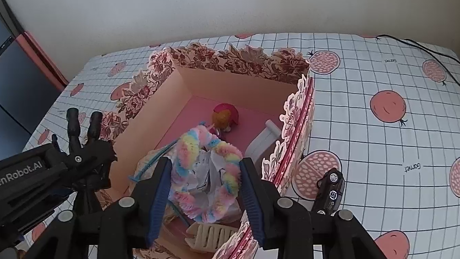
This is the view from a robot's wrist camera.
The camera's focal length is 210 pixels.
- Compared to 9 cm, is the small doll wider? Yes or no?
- No.
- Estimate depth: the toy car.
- 17.8 cm.
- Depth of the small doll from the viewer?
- 29.0 cm.
